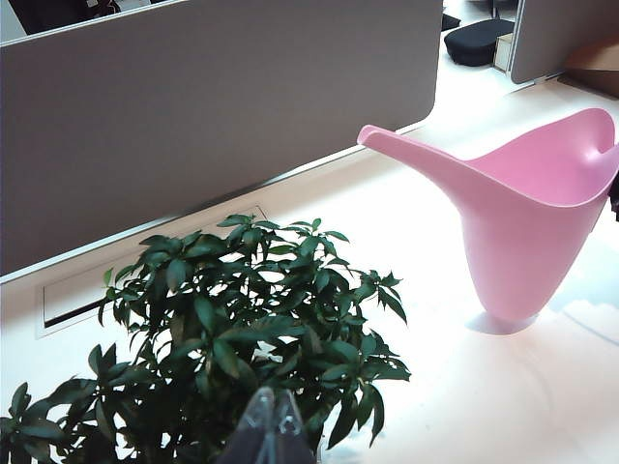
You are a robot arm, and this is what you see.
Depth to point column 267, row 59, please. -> Roughly 0.691 m.
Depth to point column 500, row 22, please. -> Roughly 1.172 m.
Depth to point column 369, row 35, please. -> Roughly 0.745 m.
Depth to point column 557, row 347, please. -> Roughly 0.544 m.
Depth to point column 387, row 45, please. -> Roughly 0.771 m.
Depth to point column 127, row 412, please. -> Roughly 0.271 m.
